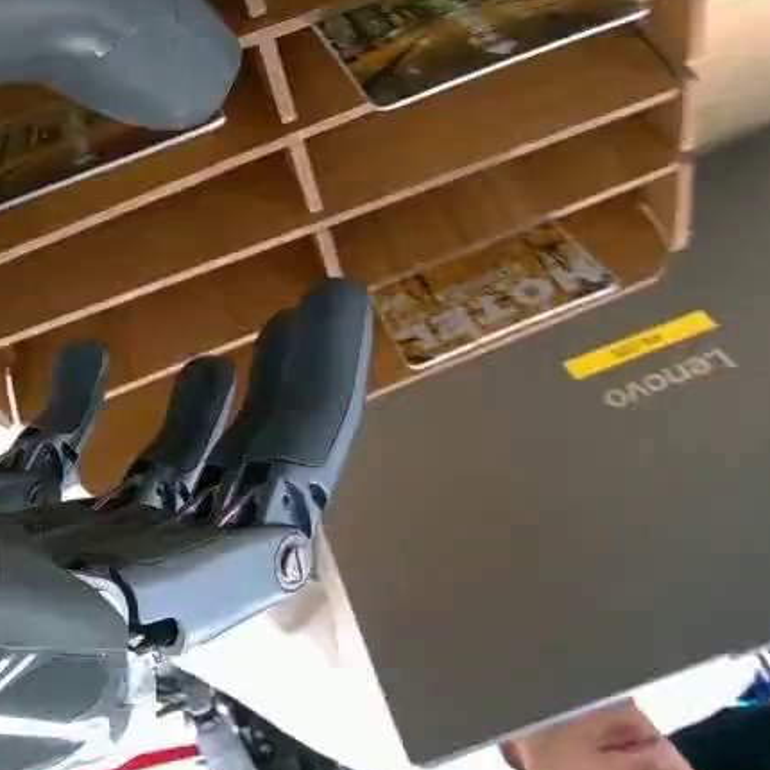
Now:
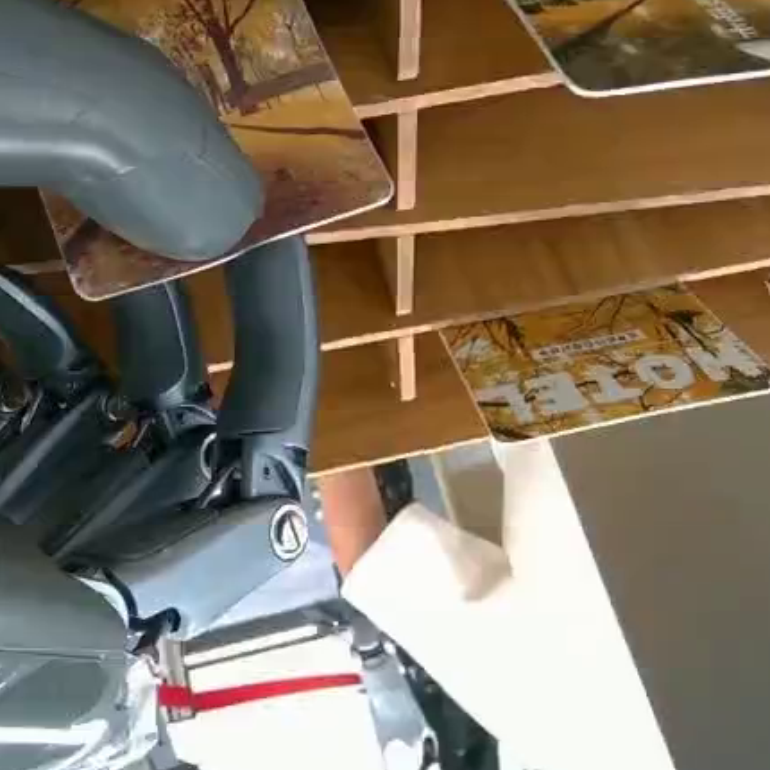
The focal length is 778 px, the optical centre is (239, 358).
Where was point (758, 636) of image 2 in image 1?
[453, 603]
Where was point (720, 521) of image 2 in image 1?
[428, 521]
